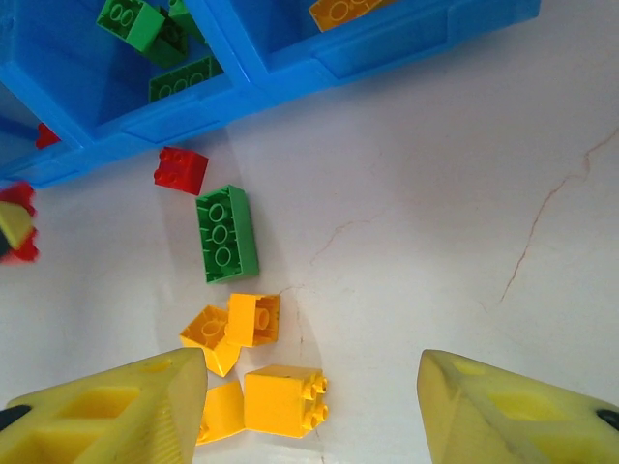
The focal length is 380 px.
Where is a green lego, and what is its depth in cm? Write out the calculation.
Position in the image: (224, 219)
Opposite edges: (200, 237), (252, 230)
Size in pixels = sqrt((252 - 200)**2 + (237 - 230)**2) = 52 px
Actual size ~ 3.7 cm
Distance from the camera = focal length * actual size / size in pixels = 380 * 3.7 / 52 = 27.0 cm
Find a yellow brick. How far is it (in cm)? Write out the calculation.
Position in the image: (284, 405)
Opposite edges: (245, 401), (322, 401)
Size in pixels = 322 - 245 = 77 px
Actual size ~ 4.6 cm
Distance from the camera = focal length * actual size / size in pixels = 380 * 4.6 / 77 = 22.7 cm
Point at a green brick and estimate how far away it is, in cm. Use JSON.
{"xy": [175, 81], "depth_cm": 30.3}
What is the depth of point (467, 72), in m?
0.226
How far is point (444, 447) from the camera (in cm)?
7.8
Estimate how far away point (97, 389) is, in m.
0.071
